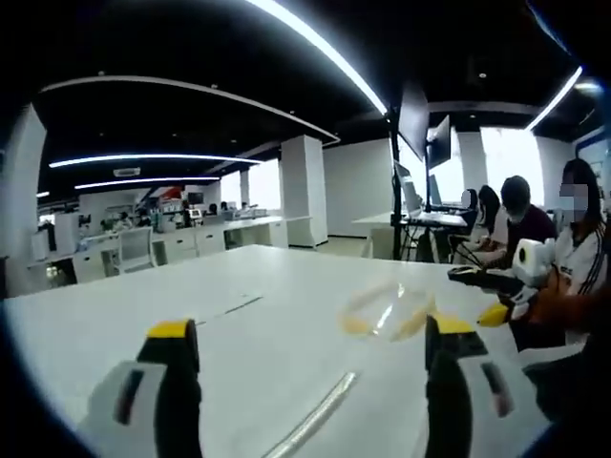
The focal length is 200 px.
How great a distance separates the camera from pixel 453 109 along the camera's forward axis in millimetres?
2563

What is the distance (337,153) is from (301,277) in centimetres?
519.1

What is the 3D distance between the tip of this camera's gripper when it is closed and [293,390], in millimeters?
169

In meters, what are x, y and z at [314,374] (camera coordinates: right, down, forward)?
(0.008, 0.200, 0.223)

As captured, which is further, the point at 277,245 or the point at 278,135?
the point at 278,135

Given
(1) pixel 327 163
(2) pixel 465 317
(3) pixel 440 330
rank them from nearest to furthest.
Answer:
1. (3) pixel 440 330
2. (2) pixel 465 317
3. (1) pixel 327 163

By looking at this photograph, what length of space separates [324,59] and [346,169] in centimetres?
340.9

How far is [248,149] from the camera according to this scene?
4.909 metres

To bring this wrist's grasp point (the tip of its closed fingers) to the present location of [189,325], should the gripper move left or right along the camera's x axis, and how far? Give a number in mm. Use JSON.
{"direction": "left", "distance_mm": 64}

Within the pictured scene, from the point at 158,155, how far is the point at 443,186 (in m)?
6.611

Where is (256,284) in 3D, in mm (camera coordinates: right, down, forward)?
(-156, 166, 565)

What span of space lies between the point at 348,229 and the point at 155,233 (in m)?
4.435

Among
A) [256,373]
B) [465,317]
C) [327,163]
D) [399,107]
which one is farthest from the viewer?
[327,163]

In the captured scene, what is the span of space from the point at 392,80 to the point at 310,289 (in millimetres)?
3155

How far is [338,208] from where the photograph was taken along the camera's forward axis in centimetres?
535.0

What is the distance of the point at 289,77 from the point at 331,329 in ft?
9.842

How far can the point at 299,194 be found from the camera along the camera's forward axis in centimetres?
460.0

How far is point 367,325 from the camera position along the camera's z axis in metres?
0.329

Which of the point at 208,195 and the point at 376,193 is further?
the point at 208,195

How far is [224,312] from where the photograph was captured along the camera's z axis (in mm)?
400

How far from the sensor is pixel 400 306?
37.6 cm

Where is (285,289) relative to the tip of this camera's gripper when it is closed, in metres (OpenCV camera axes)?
(-0.060, 0.116, 0.405)

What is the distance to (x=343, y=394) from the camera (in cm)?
18.0

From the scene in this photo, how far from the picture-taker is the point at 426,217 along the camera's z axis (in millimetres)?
808

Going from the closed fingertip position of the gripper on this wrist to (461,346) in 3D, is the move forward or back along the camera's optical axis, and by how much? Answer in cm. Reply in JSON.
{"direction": "back", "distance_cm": 7.2}

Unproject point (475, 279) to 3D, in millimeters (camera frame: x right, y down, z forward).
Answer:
(460, 139, 397)

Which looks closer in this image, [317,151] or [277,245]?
[277,245]
